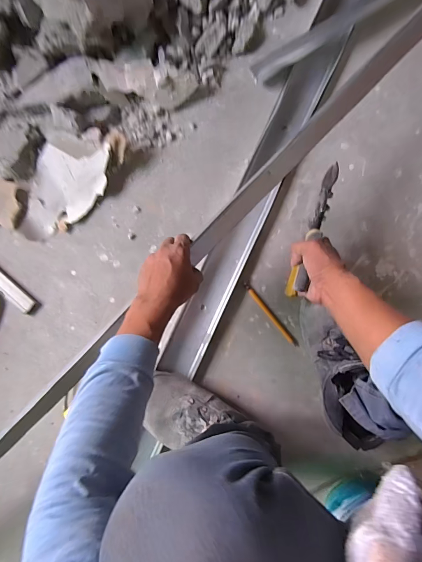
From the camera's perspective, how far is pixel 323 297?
1.596 ft

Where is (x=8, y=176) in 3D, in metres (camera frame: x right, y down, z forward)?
(-0.405, -0.206, 0.656)

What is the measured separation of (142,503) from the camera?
194 millimetres

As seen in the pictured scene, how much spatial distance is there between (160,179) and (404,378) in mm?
541

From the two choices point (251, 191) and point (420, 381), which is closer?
point (420, 381)

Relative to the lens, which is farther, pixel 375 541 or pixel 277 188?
pixel 277 188

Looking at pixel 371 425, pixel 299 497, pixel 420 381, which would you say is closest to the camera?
pixel 299 497

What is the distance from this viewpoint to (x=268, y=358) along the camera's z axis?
0.655 meters

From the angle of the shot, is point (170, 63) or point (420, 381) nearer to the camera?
point (420, 381)

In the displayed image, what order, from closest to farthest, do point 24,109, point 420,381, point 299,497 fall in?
point 299,497 < point 420,381 < point 24,109

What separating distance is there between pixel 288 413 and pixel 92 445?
44.3cm

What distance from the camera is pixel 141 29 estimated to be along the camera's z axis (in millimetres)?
656

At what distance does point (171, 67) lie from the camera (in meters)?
0.639

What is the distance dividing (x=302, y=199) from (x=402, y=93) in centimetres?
26.7

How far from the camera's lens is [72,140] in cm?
63.1

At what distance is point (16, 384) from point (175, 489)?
1.957 feet

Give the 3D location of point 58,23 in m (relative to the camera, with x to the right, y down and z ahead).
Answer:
(-0.276, -0.462, 0.618)

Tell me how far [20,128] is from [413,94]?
0.756 m

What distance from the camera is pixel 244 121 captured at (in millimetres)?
674

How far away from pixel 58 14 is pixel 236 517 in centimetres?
79.6

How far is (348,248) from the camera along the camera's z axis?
67.3cm

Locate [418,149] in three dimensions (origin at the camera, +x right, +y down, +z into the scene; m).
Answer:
(0.397, -0.250, 0.670)

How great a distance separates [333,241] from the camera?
68.0 centimetres
